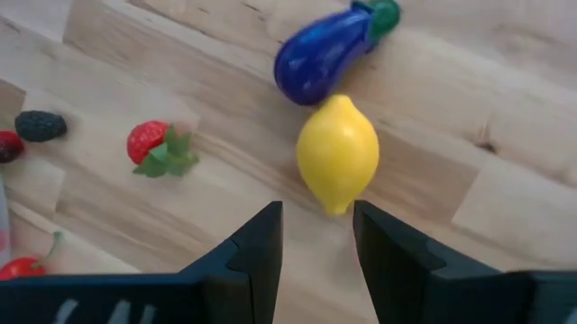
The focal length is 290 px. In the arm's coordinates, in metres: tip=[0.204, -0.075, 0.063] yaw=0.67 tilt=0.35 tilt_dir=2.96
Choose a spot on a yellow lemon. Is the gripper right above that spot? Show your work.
Yellow lemon: pixel (338, 166)
Spot straight below the gripper: (333, 190)
Error right in the picture ≈ 0.003 m
Error up in the picture ≈ 0.013 m
Picture right, in the arm's axes = (cos(yaw), sin(yaw)) = (cos(0.67), sin(0.67)) = (0.784, 0.621)
Picture up, in the arm's axes = (-sin(yaw), cos(yaw)) = (-0.621, 0.784)
Move = error right * picture right + error up * picture up = 0.003 * (0.784, 0.621) + 0.013 * (-0.621, 0.784) = (-0.006, 0.012) m
Goal = tip + move = (0.204, -0.075) + (-0.006, 0.012) = (0.198, -0.063) m
Length of the move = sqrt((-0.006)^2 + 0.012^2) = 0.013 m
Lined up (within 0.02 m)? 0.013 < 0.02, so yes
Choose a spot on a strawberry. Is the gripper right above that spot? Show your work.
Strawberry: pixel (158, 144)
Spot straight below the gripper: (333, 190)
Error right in the picture ≈ -0.106 m
Error up in the picture ≈ 0.023 m
Picture right, in the arm's axes = (cos(yaw), sin(yaw)) = (cos(0.67), sin(0.67)) = (0.784, 0.621)
Picture up, in the arm's axes = (-sin(yaw), cos(yaw)) = (-0.621, 0.784)
Move = error right * picture right + error up * picture up = -0.106 * (0.784, 0.621) + 0.023 * (-0.621, 0.784) = (-0.097, -0.048) m
Goal = tip + move = (0.204, -0.075) + (-0.097, -0.048) = (0.107, -0.123) m
Length of the move = sqrt((-0.097)^2 + (-0.048)^2) = 0.108 m
Lined up (within 0.02 m)? 0.108 >= 0.02, so no
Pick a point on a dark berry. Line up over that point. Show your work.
Dark berry: pixel (41, 124)
Spot straight below the gripper: (333, 190)
Error right in the picture ≈ -0.203 m
Error up in the picture ≈ 0.036 m
Picture right, in the arm's axes = (cos(yaw), sin(yaw)) = (cos(0.67), sin(0.67)) = (0.784, 0.621)
Picture up, in the arm's axes = (-sin(yaw), cos(yaw)) = (-0.621, 0.784)
Move = error right * picture right + error up * picture up = -0.203 * (0.784, 0.621) + 0.036 * (-0.621, 0.784) = (-0.182, -0.098) m
Goal = tip + move = (0.204, -0.075) + (-0.182, -0.098) = (0.022, -0.173) m
Length of the move = sqrt((-0.182)^2 + (-0.098)^2) = 0.207 m
Lined up before the move (within 0.02 m)? 0.207 >= 0.02, so no
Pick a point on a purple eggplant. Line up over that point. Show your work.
Purple eggplant: pixel (325, 56)
Spot straight below the gripper: (333, 190)
Error right in the picture ≈ -0.006 m
Error up in the picture ≈ 0.068 m
Picture right, in the arm's axes = (cos(yaw), sin(yaw)) = (cos(0.67), sin(0.67)) = (0.784, 0.621)
Picture up, in the arm's axes = (-sin(yaw), cos(yaw)) = (-0.621, 0.784)
Move = error right * picture right + error up * picture up = -0.006 * (0.784, 0.621) + 0.068 * (-0.621, 0.784) = (-0.047, 0.050) m
Goal = tip + move = (0.204, -0.075) + (-0.047, 0.050) = (0.157, -0.025) m
Length of the move = sqrt((-0.047)^2 + 0.050^2) = 0.069 m
Lined up before the move (within 0.02 m)? 0.069 >= 0.02, so no
